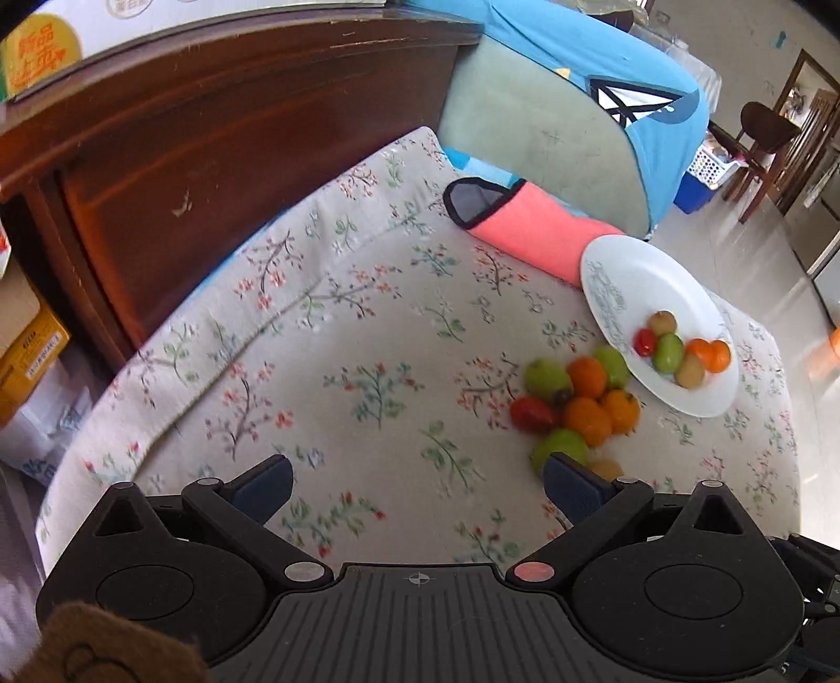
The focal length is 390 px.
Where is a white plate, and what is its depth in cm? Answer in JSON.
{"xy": [628, 278], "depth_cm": 34.1}
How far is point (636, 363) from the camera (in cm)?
27.3
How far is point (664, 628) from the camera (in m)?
0.040
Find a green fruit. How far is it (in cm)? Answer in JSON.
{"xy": [567, 440], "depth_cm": 21.0}
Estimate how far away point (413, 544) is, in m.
0.186
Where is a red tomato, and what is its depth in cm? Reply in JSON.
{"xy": [532, 413], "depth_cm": 22.6}
